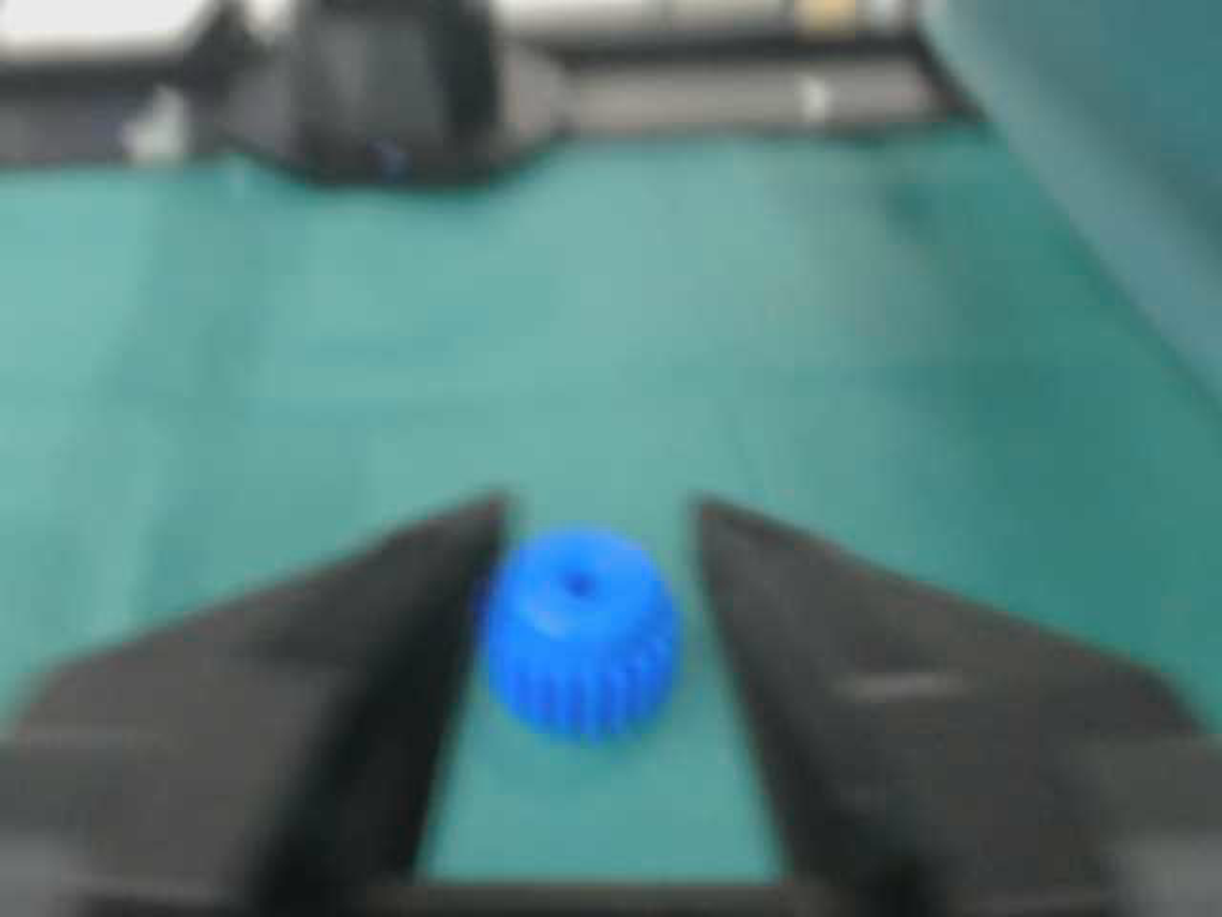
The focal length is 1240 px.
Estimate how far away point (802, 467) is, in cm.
52.4
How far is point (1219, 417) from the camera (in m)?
0.553
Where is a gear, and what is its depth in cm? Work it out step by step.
Pixel: (577, 633)
Endpoints: (581, 528), (581, 738)
Size in the image = 738 - 528 = 210 px
True size ≈ 7.0 cm
Depth = focal length · true size / size in the image = 1240 · 7.0 / 210 = 41.3 cm
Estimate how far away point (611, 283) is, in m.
0.634
